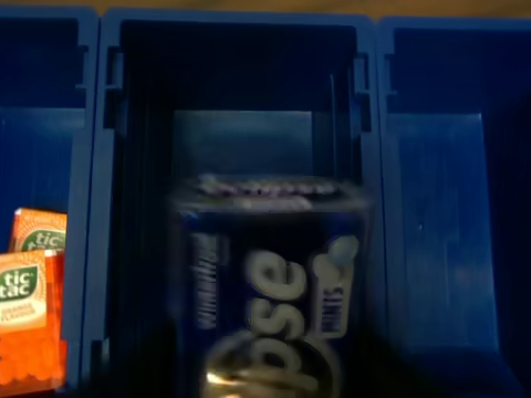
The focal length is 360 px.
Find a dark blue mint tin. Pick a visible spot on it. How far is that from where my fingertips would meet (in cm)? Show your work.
Where the fingertips would meet: pixel (267, 313), depth ≈ 9.9 cm
Dark blue mint tin: pixel (269, 289), depth ≈ 8.2 cm
Forward = object depth − fingertip depth = 8.2 − 9.9 = -1.7 cm
Right of the fingertips ≈ 0.0 cm
Down from the fingertips ≈ -1.1 cm
Straight-line distance = √(forward² + right² + down²) = √((-1.7)² + 0.0² + (-1.1)²) = 2.0 cm
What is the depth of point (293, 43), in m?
0.143
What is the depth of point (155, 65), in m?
0.157
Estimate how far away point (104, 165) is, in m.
0.122
